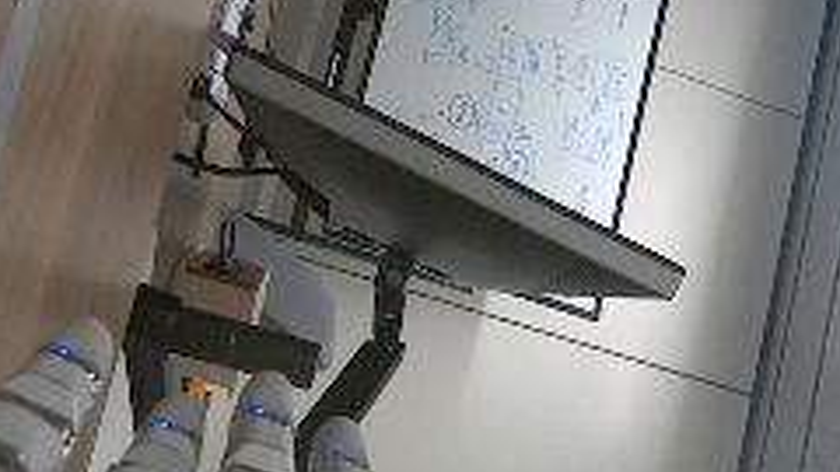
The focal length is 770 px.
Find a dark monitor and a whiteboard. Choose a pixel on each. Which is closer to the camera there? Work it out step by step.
Dark monitor: pixel (418, 194), depth ≈ 60.0 cm
Whiteboard: pixel (512, 64), depth ≈ 201.4 cm
Compare the depths: 60.0 < 201.4
Closer: dark monitor
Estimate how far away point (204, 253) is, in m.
1.067
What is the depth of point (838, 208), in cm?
222.1
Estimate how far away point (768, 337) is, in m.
2.419
